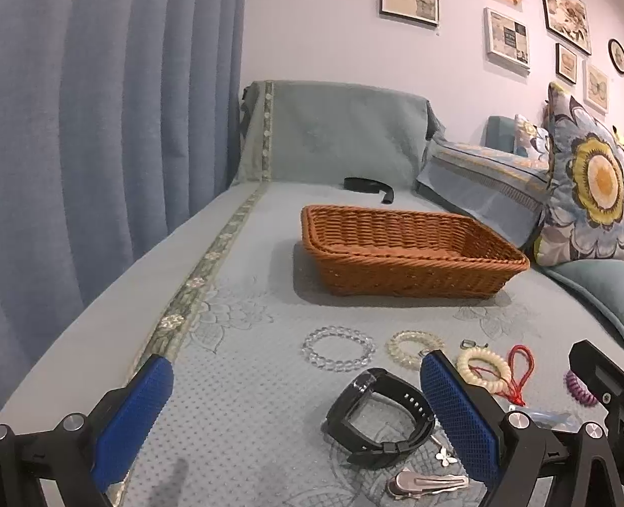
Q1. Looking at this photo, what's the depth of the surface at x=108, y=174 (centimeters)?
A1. 42.4

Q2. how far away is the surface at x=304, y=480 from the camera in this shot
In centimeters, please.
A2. 14.6

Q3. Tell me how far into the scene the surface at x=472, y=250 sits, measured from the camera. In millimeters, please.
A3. 445

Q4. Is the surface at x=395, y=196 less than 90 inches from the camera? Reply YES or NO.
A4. YES.

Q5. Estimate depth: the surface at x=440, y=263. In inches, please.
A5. 12.0

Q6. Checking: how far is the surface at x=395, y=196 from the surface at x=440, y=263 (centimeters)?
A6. 77.5

